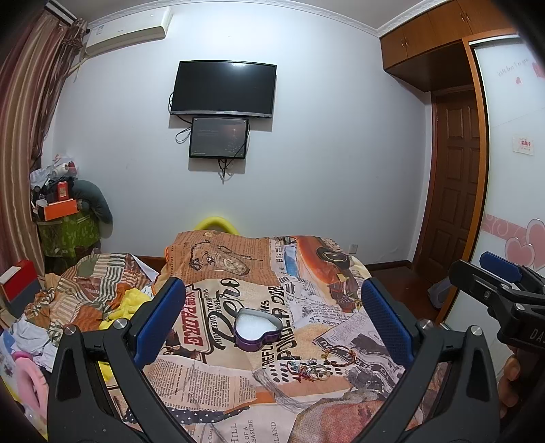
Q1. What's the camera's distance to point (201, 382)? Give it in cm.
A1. 23.0 centimetres

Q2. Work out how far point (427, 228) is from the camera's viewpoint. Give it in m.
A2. 1.756 metres

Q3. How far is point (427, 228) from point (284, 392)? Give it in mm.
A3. 2227 millimetres

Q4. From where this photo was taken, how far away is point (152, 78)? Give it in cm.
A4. 113.1 centimetres

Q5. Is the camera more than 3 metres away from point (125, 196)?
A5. no

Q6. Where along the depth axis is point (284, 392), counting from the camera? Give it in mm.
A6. 218 millimetres

